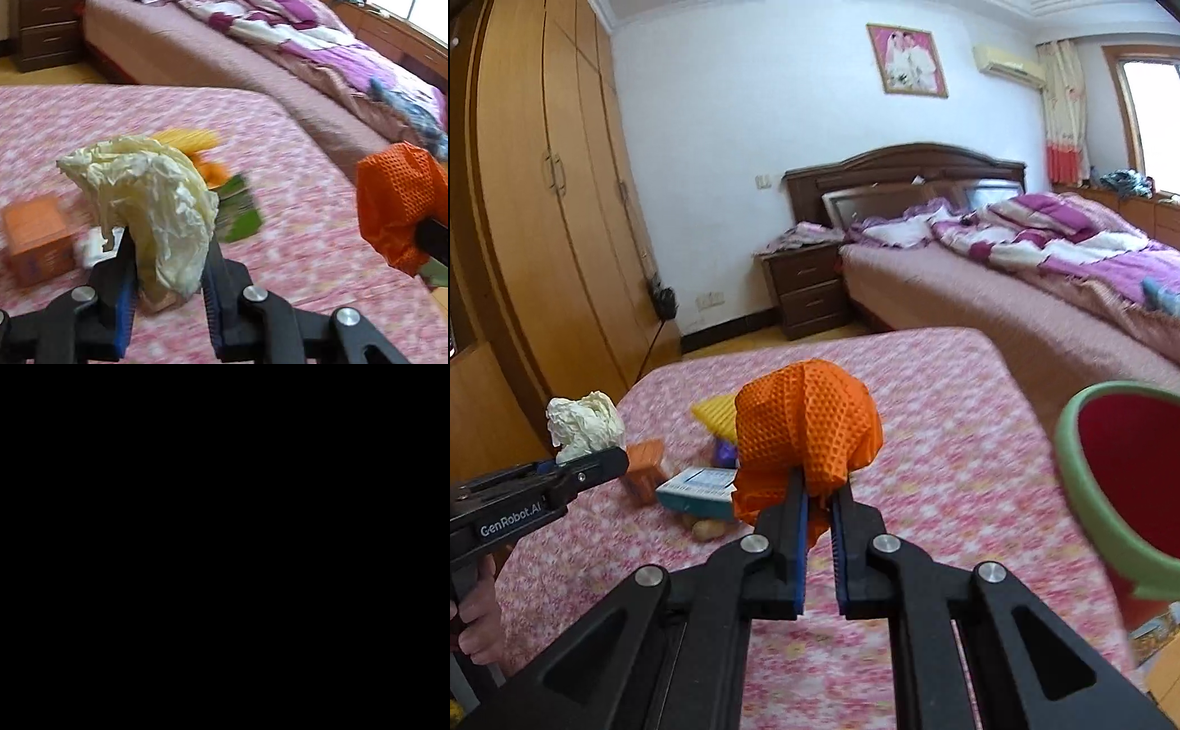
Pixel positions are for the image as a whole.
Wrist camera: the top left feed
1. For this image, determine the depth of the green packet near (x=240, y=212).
Looks like 272 millimeters.
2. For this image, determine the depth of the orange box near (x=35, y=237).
Looks like 171 millimeters.
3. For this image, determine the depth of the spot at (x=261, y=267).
Looks like 266 millimeters.
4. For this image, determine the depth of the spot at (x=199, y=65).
Looks like 1041 millimeters.
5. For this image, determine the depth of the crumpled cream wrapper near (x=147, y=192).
Looks like 92 millimeters.
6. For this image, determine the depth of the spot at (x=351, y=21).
Looks like 2679 millimeters.
